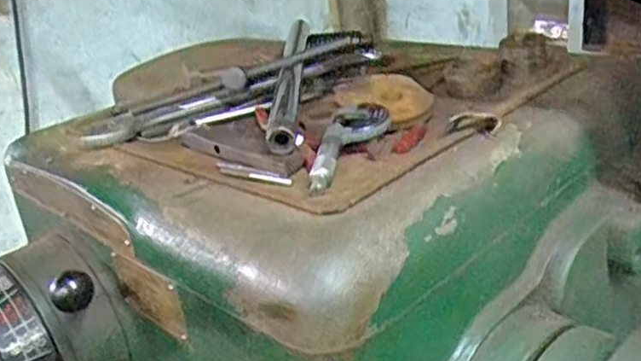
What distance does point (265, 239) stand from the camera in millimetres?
428

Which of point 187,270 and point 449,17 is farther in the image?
point 449,17

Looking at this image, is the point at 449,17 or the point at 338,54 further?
the point at 449,17

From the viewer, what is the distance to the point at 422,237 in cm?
42.6

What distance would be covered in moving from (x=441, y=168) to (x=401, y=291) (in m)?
0.116

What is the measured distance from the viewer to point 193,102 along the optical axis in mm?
684

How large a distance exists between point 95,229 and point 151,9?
1.547 meters

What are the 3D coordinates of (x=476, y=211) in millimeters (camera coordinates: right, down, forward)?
(111, 22, 462)

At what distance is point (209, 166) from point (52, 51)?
146.5cm

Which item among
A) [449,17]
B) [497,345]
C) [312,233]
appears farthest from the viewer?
[449,17]

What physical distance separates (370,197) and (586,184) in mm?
225

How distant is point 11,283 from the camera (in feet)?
1.902

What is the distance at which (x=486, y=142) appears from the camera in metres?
0.516

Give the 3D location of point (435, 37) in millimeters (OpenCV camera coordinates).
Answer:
(362, -450, 2046)

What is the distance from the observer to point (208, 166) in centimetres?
54.8

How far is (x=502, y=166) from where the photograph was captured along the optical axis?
49.4cm

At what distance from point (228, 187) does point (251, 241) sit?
8.5 centimetres

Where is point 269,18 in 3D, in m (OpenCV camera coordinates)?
(-0.167, -0.533, 2.136)

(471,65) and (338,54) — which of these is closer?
(471,65)

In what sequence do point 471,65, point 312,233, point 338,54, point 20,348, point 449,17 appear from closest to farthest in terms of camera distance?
point 312,233
point 20,348
point 471,65
point 338,54
point 449,17

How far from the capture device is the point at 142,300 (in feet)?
1.810

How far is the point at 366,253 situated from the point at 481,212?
10.9 centimetres

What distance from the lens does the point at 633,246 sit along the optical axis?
0.545m
